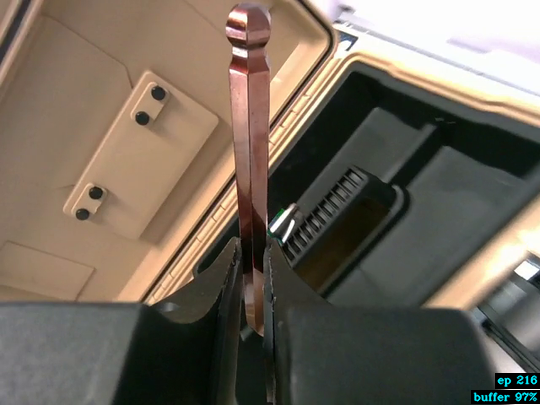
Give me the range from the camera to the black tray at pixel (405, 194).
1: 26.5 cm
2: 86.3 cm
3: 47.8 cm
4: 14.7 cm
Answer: 1: 26.5 cm
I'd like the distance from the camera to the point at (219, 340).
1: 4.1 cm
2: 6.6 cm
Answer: 2: 6.6 cm
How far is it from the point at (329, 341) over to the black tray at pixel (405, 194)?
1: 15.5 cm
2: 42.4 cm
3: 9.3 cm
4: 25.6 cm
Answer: 4: 25.6 cm
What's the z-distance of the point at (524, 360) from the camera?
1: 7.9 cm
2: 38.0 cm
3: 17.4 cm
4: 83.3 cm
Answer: 3: 17.4 cm
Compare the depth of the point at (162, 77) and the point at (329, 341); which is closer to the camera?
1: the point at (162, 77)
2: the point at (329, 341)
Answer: 2: the point at (329, 341)
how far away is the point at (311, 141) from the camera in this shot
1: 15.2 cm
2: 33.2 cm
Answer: 2: 33.2 cm
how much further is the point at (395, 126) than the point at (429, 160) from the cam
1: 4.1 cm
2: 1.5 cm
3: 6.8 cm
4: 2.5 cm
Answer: 1: 4.1 cm
